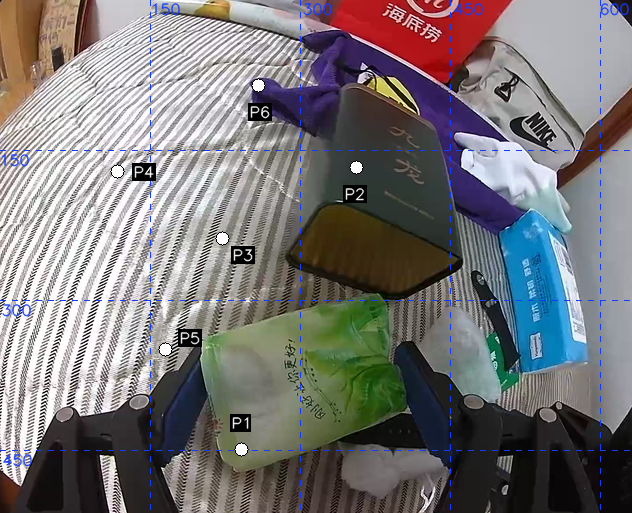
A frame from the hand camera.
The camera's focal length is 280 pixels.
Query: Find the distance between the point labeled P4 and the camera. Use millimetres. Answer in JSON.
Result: {"estimate_mm": 142}
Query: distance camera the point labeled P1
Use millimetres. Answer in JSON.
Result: {"estimate_mm": 79}
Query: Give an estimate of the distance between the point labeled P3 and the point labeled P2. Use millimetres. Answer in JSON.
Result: {"estimate_mm": 81}
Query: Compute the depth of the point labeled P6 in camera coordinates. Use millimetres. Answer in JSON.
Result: {"estimate_mm": 188}
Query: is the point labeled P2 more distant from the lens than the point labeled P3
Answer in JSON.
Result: {"estimate": false}
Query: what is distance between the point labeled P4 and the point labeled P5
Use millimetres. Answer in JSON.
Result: {"estimate_mm": 116}
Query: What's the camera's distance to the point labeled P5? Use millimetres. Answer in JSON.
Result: {"estimate_mm": 116}
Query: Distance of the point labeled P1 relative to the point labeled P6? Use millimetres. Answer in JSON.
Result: {"estimate_mm": 229}
